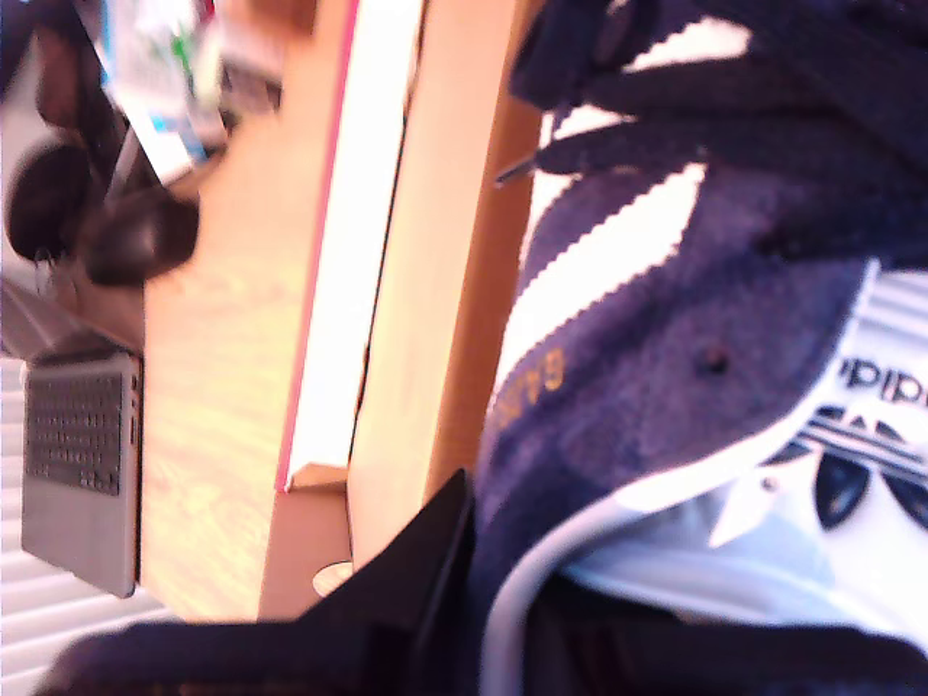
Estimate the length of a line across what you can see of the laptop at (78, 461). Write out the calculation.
Real span ≈ 29.8 cm
Edges: (69, 313), (87, 581)
Span in the image = √((87 − 69)² + (581 − 313)²) = 269 px
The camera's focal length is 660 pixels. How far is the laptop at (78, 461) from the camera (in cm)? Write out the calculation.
Depth = focal length × real span / span in the image = 660 × 29.8 / 269 = 73.1 cm
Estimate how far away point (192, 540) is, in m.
0.561
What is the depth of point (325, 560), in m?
0.346
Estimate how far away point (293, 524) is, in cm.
37.7
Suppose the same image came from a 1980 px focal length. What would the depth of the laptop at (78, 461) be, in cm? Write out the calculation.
Depth = focal length × real span / span in the image = 1980 × 29.8 / 269 = 219.3 cm
